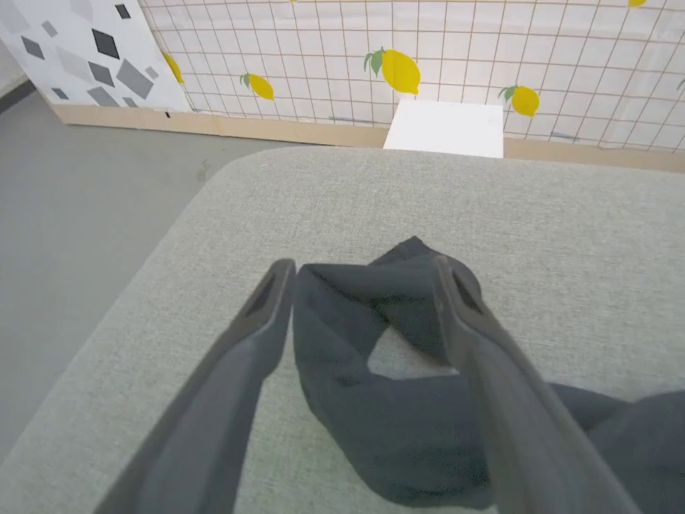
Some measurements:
farther of the spot at pixel (322, 405) and the spot at pixel (568, 68): spot at pixel (568, 68)
range to the white box @ (447, 128) (inches): 27
depth at the lemon-print grid wall @ (536, 43) (inches): 24
the spot at pixel (315, 28) camera depth (inches): 27
